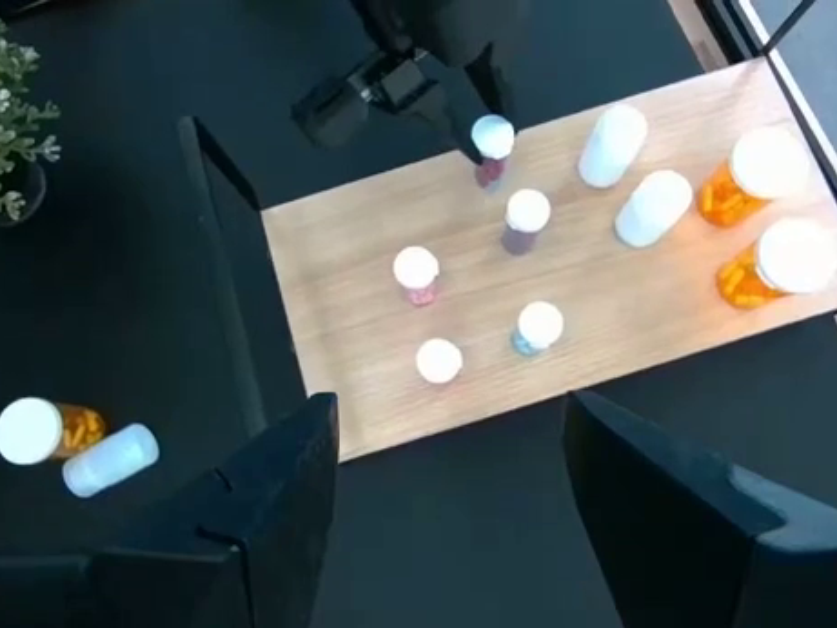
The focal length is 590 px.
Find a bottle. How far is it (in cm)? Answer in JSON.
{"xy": [616, 142], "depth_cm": 37.7}
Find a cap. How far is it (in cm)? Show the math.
Location: (797, 253)
Edge pixels: (797, 220), (797, 293)
Apparent size = 293 − 220 = 73 px
Physical size ≈ 4.4 cm
Distance = focal length × physical size ÷ apparent size = 590 × 4.4 ÷ 73 = 35.6 cm
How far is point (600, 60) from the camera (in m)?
0.497
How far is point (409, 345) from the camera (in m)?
0.420
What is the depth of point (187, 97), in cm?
52.8
